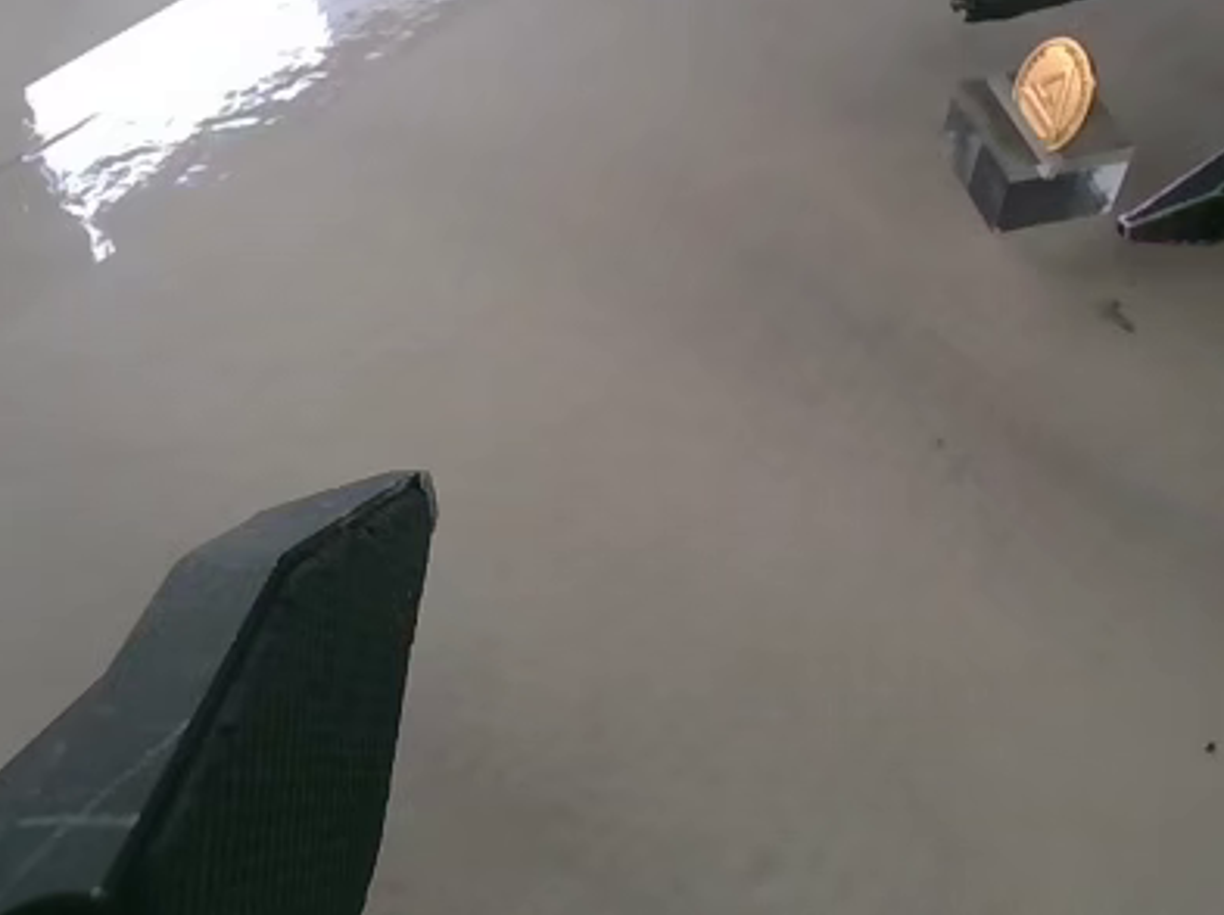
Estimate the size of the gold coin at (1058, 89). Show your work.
Physical size ≈ 1.8 cm
Opposite edges: (1026, 122), (1088, 60)
Size in pixels = √((1088 - 1026)² + (122 - 60)²) = 88 px
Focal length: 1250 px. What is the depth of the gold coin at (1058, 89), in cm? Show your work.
Distance from the camera = focal length × physical size / size in pixels = 1250 × 1.8 / 88 = 25.6 cm
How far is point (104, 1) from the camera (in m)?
0.308
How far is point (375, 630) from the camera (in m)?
0.086
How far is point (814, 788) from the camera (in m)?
0.198
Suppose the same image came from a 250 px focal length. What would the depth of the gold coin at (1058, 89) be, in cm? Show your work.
Distance from the camera = focal length × physical size / size in pixels = 250 × 1.8 / 88 = 5.1 cm
